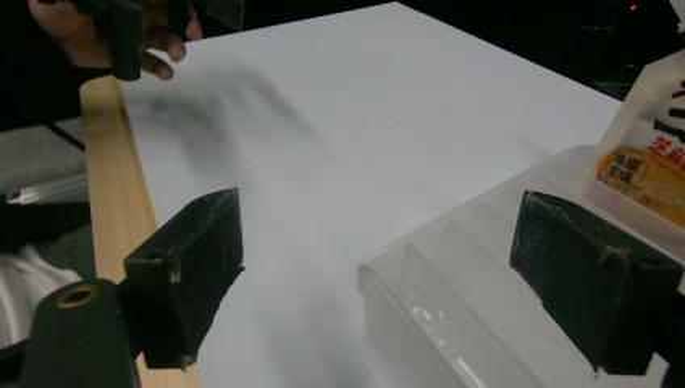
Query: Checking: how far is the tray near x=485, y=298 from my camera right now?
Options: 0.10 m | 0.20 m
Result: 0.20 m
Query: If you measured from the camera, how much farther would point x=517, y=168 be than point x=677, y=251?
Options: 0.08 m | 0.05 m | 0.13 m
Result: 0.13 m
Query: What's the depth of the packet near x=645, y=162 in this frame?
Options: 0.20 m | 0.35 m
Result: 0.20 m
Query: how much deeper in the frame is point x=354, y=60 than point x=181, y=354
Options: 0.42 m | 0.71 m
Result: 0.42 m
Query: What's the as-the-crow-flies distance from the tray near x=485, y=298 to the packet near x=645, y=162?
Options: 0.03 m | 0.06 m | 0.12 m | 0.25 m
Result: 0.12 m
